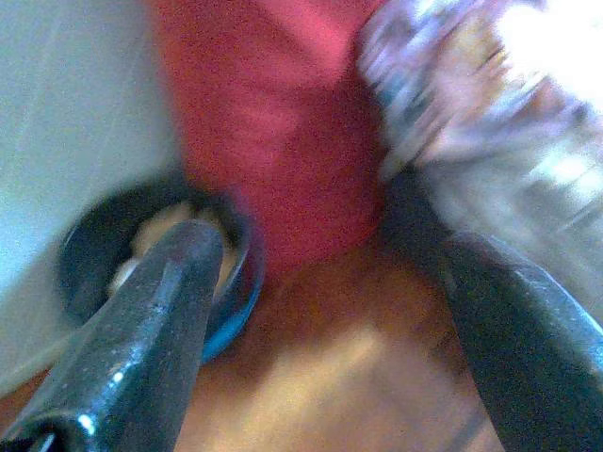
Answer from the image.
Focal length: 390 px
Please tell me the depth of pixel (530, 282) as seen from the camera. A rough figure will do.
Looks like 7 centimeters.
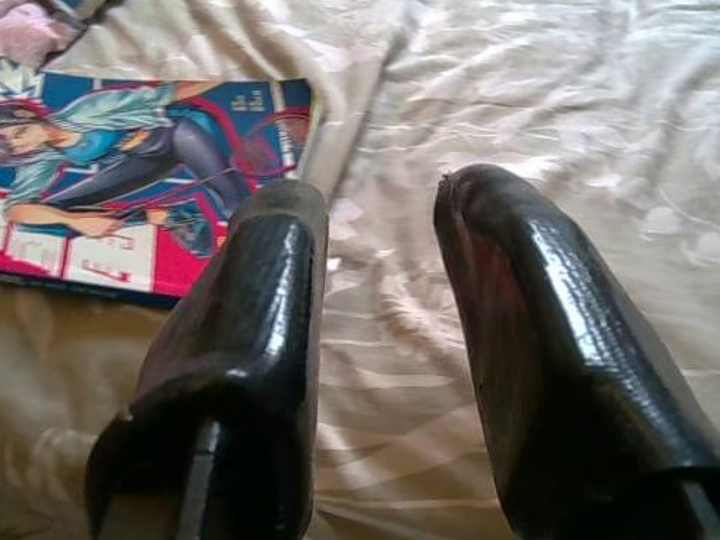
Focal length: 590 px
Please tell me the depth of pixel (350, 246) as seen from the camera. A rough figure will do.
Looks like 33 centimeters.
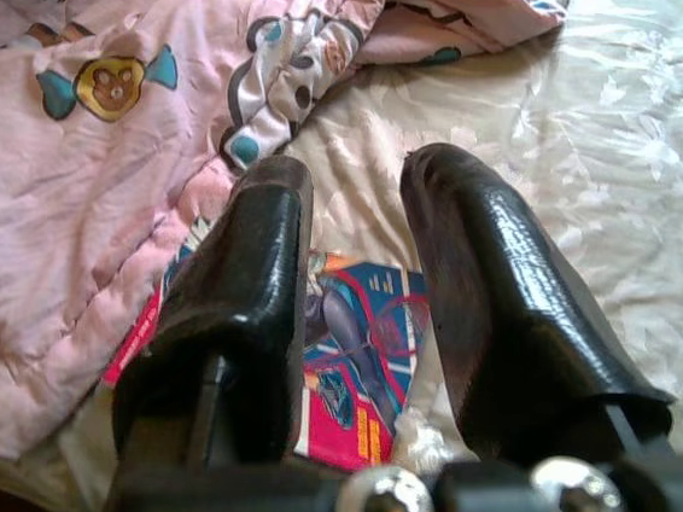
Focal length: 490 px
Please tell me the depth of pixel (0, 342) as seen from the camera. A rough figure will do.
Looks like 37 centimeters.
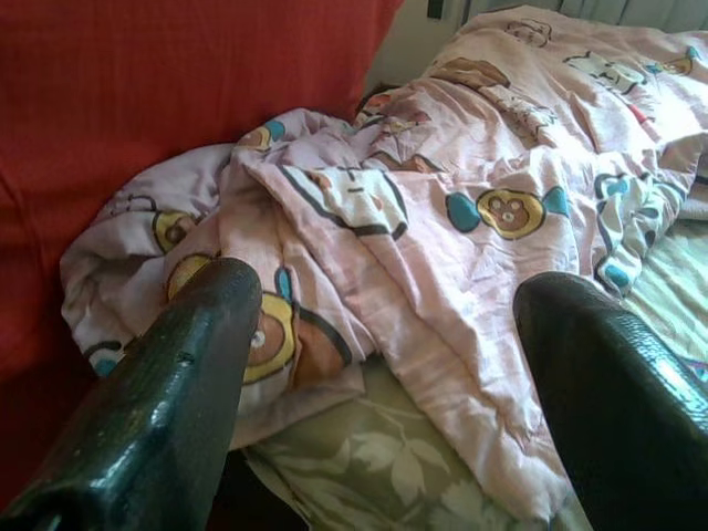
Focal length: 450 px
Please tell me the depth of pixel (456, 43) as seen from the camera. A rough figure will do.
Looks like 118 centimeters.
